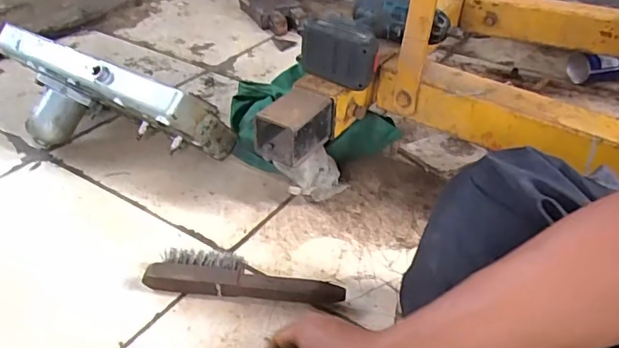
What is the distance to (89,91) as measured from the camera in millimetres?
788

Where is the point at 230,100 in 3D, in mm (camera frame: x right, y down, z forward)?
(-156, -145, 1027)

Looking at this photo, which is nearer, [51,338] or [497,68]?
[51,338]

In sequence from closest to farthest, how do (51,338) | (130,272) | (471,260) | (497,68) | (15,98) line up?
(471,260) → (51,338) → (130,272) → (15,98) → (497,68)

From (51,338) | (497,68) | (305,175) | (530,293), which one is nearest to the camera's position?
(530,293)

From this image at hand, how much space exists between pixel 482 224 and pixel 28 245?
22.94 inches

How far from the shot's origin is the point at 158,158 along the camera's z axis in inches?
33.40

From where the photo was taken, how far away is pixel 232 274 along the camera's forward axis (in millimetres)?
618

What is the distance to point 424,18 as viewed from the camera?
71.1 cm

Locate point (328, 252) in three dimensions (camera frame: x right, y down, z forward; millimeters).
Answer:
(25, 107, 703)

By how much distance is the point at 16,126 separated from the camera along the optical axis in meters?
0.926

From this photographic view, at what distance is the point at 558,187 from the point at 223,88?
765 millimetres

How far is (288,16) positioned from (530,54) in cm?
59.0

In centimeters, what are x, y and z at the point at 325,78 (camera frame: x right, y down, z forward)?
(2.3, -13.6, 73.6)

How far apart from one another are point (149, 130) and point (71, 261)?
0.904ft

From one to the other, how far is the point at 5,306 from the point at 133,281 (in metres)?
0.145

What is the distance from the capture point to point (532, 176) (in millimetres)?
435

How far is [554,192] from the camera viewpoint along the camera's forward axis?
41.8 centimetres

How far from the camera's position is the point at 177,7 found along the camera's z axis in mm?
1401

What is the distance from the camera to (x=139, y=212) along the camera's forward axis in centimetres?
75.2

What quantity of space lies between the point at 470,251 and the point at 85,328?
43.5 centimetres

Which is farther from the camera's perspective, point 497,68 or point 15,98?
point 497,68

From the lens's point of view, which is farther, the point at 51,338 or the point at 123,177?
the point at 123,177
